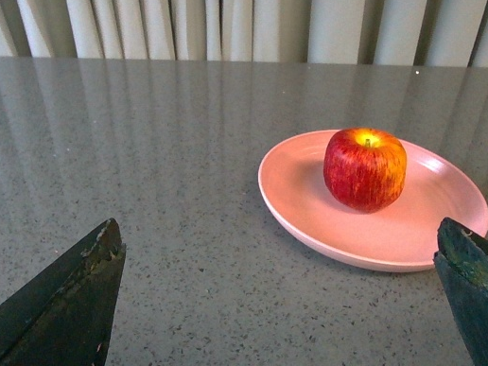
<question>To get the tool pointing straight at the plate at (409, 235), which way do I go and by how much in centimetres? Positive means right and up.</question>
<answer>+13.4, -15.3</answer>
<question>Distance from the end of the fingers to the apple, please. (Unit: centimetres)</question>
<answer>22.1</answer>
<question>tcp to the plate along the approach axis, how far
(Unit: centimetres)</question>
<answer>15.6</answer>
